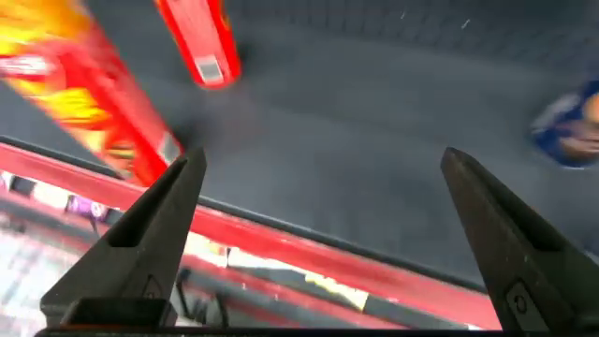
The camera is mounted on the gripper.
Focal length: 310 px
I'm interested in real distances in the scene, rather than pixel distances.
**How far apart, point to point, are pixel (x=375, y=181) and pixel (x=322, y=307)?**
45.9 centimeters.

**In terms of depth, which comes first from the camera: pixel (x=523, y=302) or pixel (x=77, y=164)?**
Pixel (x=523, y=302).

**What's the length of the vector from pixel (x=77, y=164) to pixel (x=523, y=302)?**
39.9 centimeters.

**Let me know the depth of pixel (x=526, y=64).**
37.7 centimeters.

